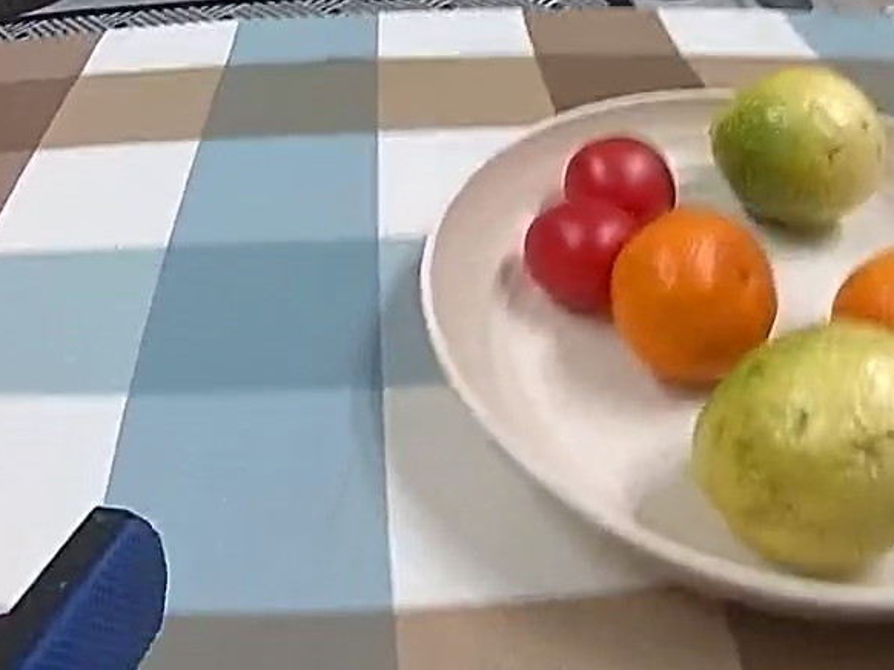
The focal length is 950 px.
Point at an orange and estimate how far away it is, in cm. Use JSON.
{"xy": [688, 289], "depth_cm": 24.5}
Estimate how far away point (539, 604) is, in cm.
20.8
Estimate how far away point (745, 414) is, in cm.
19.4
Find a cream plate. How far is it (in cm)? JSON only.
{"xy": [552, 386], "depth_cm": 26.1}
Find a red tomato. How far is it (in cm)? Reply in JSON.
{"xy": [569, 248], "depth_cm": 27.5}
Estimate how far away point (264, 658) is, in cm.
18.8
